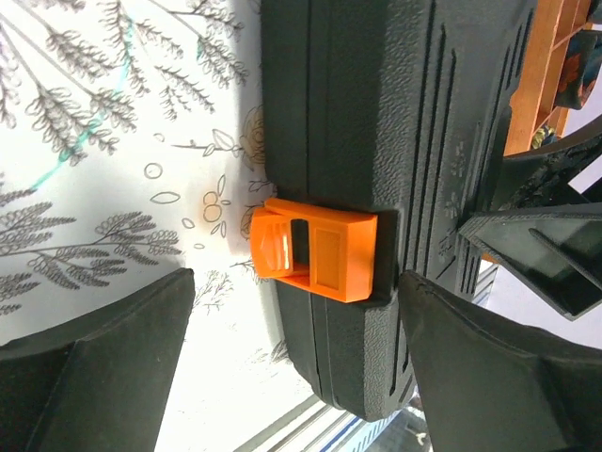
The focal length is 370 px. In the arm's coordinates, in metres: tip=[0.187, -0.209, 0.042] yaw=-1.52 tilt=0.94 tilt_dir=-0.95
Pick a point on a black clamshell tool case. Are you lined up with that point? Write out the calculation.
Black clamshell tool case: at (388, 93)
Going straight down, the gripper lands at: (278, 269)
Gap right in the picture ≈ 0.013 m
Gap up in the picture ≈ 0.070 m
Picture right, in the arm's axes = (cos(yaw), sin(yaw)) = (cos(-1.52), sin(-1.52)) = (0.051, -0.999)
Picture up, in the arm's axes = (-sin(yaw), cos(yaw)) = (0.999, 0.051)
Move = gap right × picture right + gap up × picture up = 0.013 × (0.051, -0.999) + 0.070 × (0.999, 0.051) = (0.071, -0.009) m
New position = tip + move = (0.187, -0.209) + (0.071, -0.009) = (0.258, -0.218) m
Length of the move = √(0.071² + (-0.009)²) = 0.072 m
Lined up (within 0.02 m)? 0.072 ≥ 0.02, so no
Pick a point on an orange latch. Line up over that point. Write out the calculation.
Orange latch: at (340, 272)
Going straight down, the gripper lands at: (278, 269)
Gap right in the picture ≈ 0.005 m
Gap up in the picture ≈ 0.006 m
Picture right, in the arm's axes = (cos(yaw), sin(yaw)) = (cos(-1.52), sin(-1.52)) = (0.051, -0.999)
Picture up, in the arm's axes = (-sin(yaw), cos(yaw)) = (0.999, 0.051)
Move = gap right × picture right + gap up × picture up = 0.005 × (0.051, -0.999) + 0.006 × (0.999, 0.051) = (0.006, -0.005) m
New position = tip + move = (0.187, -0.209) + (0.006, -0.005) = (0.193, -0.214) m
Length of the move = √(0.006² + (-0.005)²) = 0.008 m
Lined up before the move (within 0.02 m)? 0.008 < 0.02, so yes
